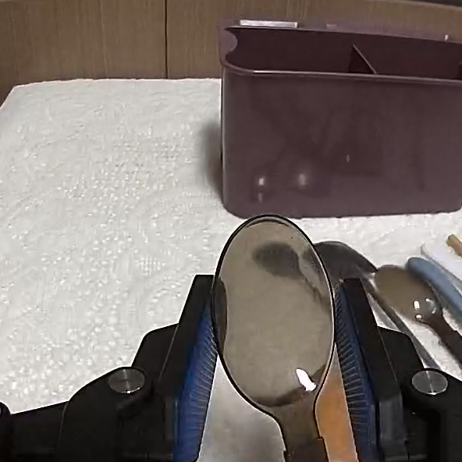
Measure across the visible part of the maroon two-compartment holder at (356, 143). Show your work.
True size ≈ 12.8 cm
Edge pixels: (361, 216), (367, 33)
Size in the image = √((367 - 361)² + (216 - 33)²) = 183 px
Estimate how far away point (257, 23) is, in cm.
31.2
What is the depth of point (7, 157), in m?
0.338
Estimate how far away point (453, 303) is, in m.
0.254
